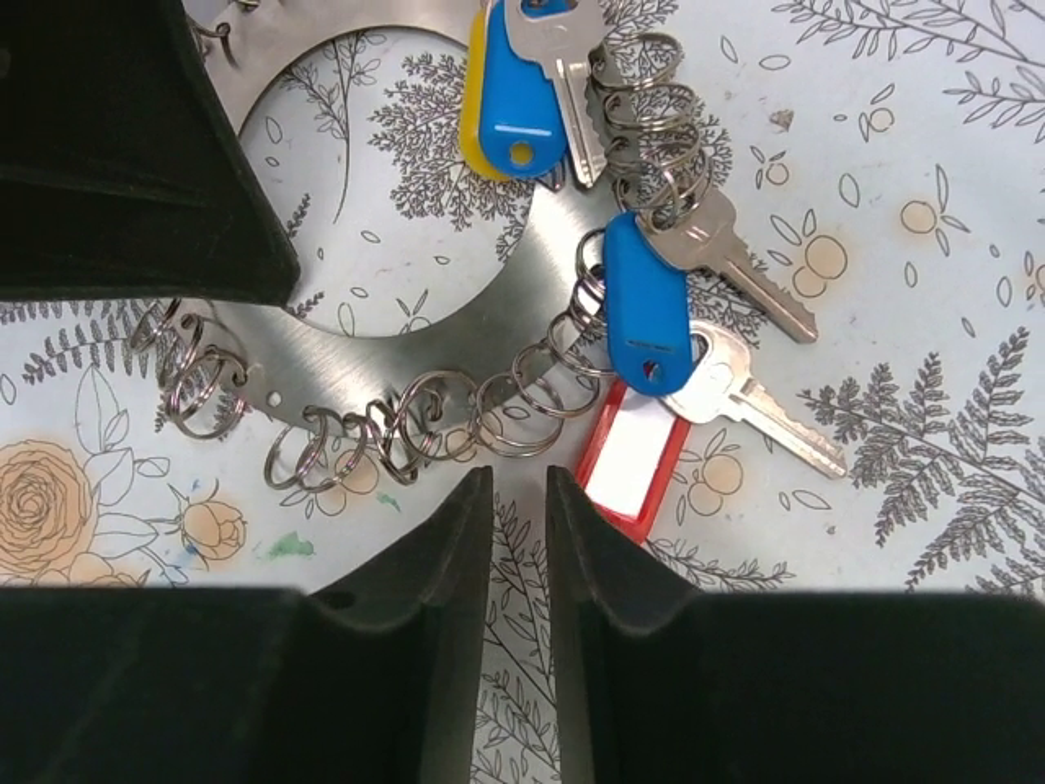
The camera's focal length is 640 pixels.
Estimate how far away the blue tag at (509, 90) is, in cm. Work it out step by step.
Actual size ≈ 1.7 cm
Endpoints: (481, 98), (550, 81)
Size in pixels = √((550 − 481)² + (98 − 81)²) = 71 px
Depth = focal length × actual size ÷ size in pixels = 640 × 1.7 ÷ 71 = 15.3 cm
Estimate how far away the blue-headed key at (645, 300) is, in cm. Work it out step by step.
Actual size ≈ 3.9 cm
Endpoints: (640, 231), (654, 395)
Size in pixels = √((654 − 640)² + (395 − 231)²) = 165 px
Depth = focal length × actual size ÷ size in pixels = 640 × 3.9 ÷ 165 = 15.1 cm
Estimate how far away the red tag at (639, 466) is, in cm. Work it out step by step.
Actual size ≈ 2.2 cm
Endpoints: (588, 444), (670, 480)
Size in pixels = √((670 − 588)² + (480 − 444)²) = 90 px
Depth = focal length × actual size ÷ size in pixels = 640 × 2.2 ÷ 90 = 15.6 cm
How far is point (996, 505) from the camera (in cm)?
15.1
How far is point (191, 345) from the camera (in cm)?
17.9
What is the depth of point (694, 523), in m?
0.159
